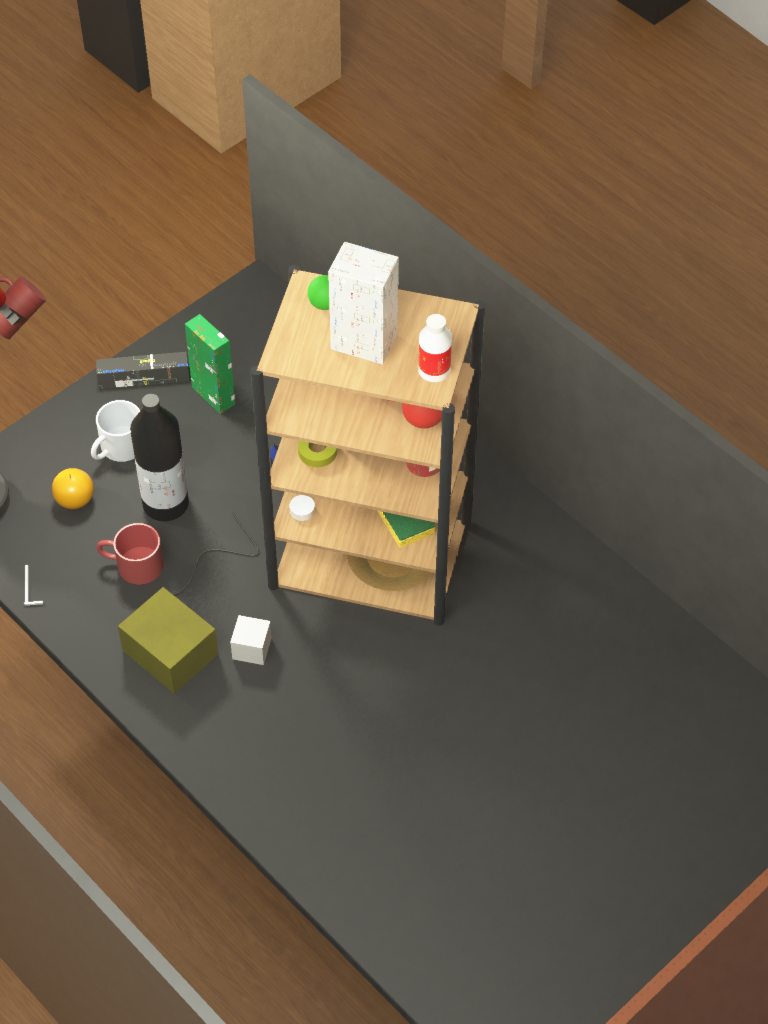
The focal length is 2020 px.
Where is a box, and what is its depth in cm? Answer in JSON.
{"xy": [142, 370], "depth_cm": 396.2}
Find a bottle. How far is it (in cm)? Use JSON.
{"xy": [159, 461], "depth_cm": 365.7}
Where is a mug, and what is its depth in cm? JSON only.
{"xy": [136, 553], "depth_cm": 376.2}
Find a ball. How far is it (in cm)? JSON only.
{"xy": [319, 292], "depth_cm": 324.8}
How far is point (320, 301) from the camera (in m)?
3.253
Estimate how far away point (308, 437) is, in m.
3.333
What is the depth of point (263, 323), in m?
4.095
